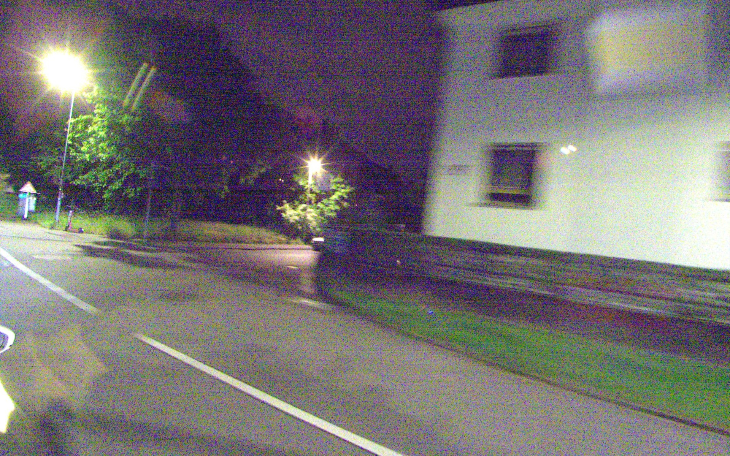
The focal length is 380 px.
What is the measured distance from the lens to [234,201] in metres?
36.0

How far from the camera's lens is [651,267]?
6.17 metres

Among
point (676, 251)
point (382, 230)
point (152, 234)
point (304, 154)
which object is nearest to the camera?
point (676, 251)

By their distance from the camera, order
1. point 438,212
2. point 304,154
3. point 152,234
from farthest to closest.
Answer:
1. point 304,154
2. point 152,234
3. point 438,212

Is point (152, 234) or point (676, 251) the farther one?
point (152, 234)

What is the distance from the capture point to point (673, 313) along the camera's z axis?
6262mm

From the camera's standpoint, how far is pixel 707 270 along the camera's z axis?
22.9ft

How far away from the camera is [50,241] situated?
586 inches

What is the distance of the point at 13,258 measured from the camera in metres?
9.57

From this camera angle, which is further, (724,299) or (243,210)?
(243,210)

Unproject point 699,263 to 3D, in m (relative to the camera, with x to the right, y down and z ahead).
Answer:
(6.27, 0.46, 7.06)

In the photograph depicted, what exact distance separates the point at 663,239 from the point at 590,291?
211 cm

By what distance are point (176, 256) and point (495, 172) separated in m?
11.7

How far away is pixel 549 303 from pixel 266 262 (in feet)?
38.1

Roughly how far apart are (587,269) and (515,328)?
1.60m

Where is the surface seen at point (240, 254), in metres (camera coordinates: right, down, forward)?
(-5.95, 0.74, 17.62)

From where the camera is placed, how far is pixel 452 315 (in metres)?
7.29

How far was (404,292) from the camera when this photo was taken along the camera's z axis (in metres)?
8.06

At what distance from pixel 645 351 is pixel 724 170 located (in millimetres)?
3807

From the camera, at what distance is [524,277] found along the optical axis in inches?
279

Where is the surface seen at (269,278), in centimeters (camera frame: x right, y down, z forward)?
(-288, 114, 1112)

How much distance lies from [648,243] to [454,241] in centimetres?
378

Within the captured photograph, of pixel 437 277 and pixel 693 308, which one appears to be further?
pixel 437 277
